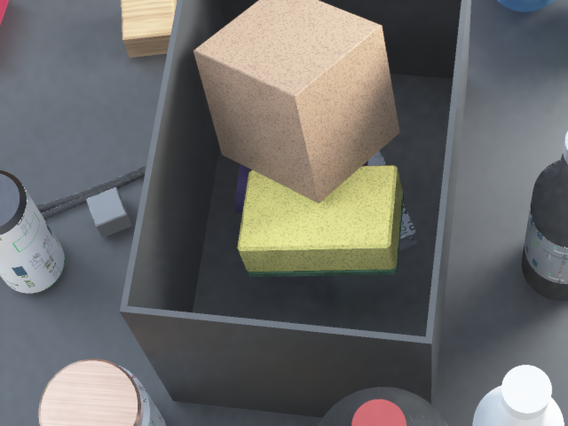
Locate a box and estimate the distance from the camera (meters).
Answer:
(299,92), 0.996 meters

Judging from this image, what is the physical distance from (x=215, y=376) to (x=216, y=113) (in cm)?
18.9

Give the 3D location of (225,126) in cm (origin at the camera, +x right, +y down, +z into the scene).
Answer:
(-4.2, -6.2, 108.6)

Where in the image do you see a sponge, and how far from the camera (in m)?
(324,227), 1.055 m

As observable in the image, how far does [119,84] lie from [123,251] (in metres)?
0.151

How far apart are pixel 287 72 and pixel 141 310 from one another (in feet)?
0.613

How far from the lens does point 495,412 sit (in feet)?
3.186

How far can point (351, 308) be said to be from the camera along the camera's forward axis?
1.188 meters

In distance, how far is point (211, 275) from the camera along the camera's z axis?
47.58 inches

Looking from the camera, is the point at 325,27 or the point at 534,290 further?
the point at 534,290

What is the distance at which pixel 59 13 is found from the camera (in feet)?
4.316

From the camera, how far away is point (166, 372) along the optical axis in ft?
3.601

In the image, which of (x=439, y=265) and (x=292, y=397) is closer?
(x=439, y=265)

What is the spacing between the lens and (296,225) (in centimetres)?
106.1

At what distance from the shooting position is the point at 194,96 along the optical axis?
112.8 centimetres

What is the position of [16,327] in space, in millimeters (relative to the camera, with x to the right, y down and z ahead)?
(-213, 91, 1210)

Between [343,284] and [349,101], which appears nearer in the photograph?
[349,101]

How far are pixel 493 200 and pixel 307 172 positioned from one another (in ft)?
0.751

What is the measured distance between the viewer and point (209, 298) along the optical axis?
1.201 meters
